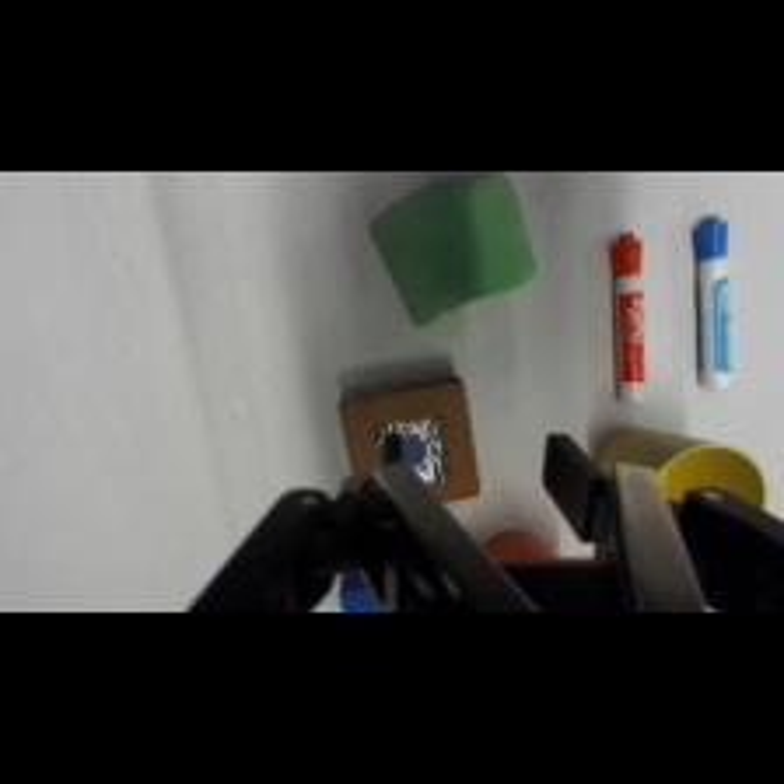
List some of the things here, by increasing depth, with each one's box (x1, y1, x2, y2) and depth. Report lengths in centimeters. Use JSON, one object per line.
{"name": "green block", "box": [371, 175, 536, 326], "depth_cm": 29.5}
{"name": "brown square block", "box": [340, 378, 480, 504], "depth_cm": 29.9}
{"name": "blue object", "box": [402, 434, 427, 469], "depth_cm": 30.4}
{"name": "blue object", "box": [693, 217, 728, 262], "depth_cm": 31.2}
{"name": "blue marker", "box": [693, 217, 732, 388], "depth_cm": 31.2}
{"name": "red marker", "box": [612, 234, 648, 402], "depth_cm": 31.6}
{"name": "yellow cup", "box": [598, 427, 766, 508], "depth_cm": 33.4}

